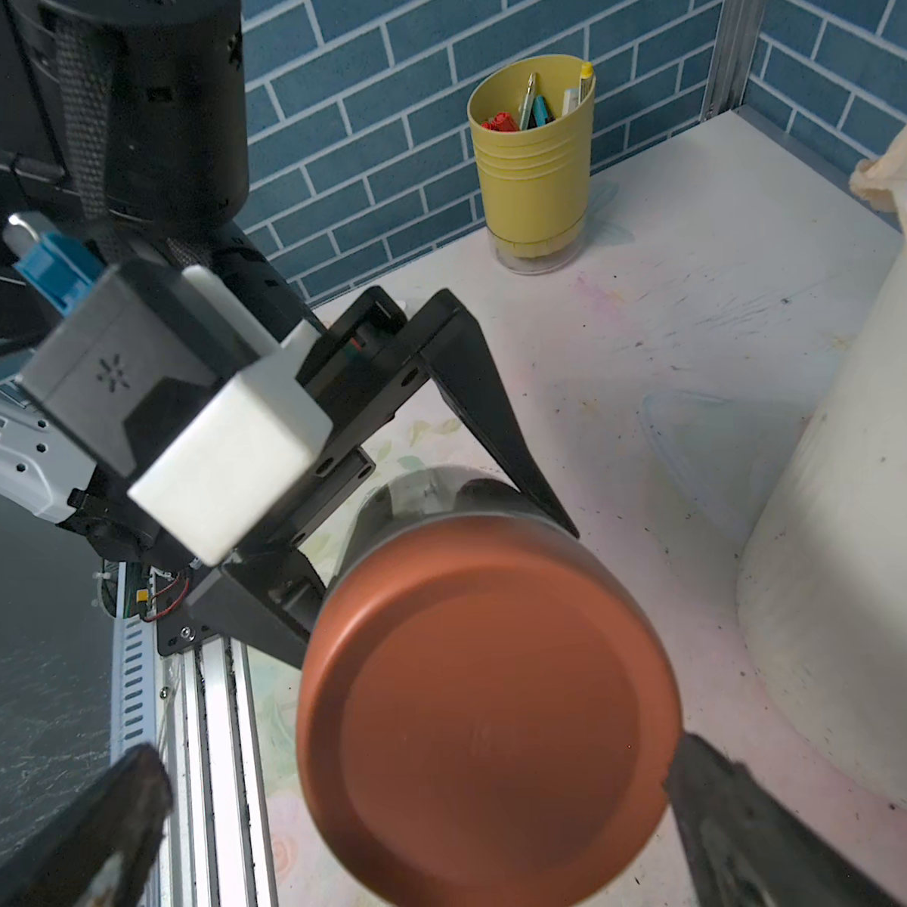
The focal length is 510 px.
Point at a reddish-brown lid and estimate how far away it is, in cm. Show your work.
Location: (493, 710)
Edge pixels: (300, 708), (680, 713)
Span in the image = sqrt((680 - 300)^2 + (713 - 708)^2) = 380 px
Real span: about 7.6 cm
Distance = focal length * real span / span in the image = 510 * 7.6 / 380 = 10.2 cm
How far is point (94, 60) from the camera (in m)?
0.125
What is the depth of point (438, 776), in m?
0.104
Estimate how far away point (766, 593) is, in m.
0.315
